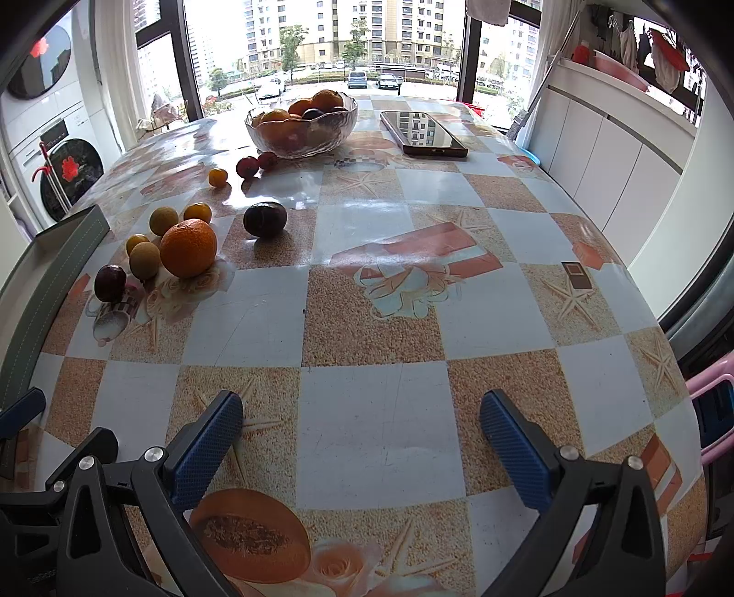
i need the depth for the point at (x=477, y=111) Depth: 1182 millimeters.
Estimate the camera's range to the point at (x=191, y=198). It's about 222 millimeters away.
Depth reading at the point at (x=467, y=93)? I'd estimate 1267 millimeters.
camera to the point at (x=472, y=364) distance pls Estimated at 123 millimeters.
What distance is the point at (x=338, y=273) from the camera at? Somewhere near 156 millimeters.
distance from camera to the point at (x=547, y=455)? About 62 millimeters from the camera.
